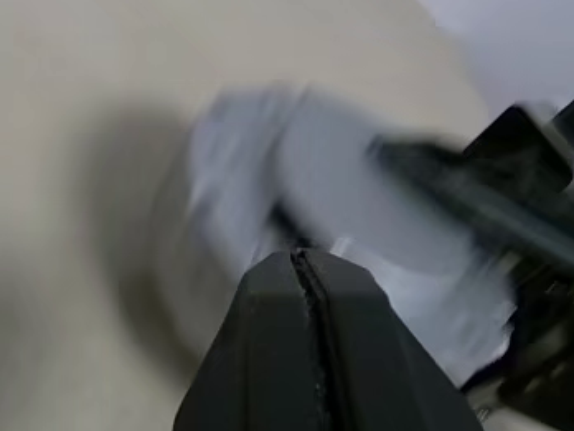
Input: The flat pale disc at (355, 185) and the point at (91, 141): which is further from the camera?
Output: the point at (91, 141)
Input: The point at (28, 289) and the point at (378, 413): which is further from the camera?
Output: the point at (28, 289)
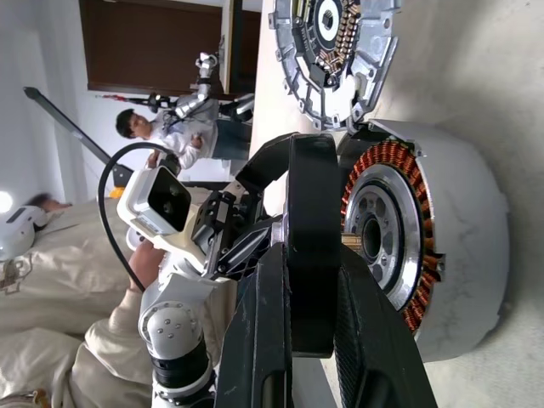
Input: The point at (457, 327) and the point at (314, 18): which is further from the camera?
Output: the point at (314, 18)
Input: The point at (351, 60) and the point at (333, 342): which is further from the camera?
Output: the point at (351, 60)
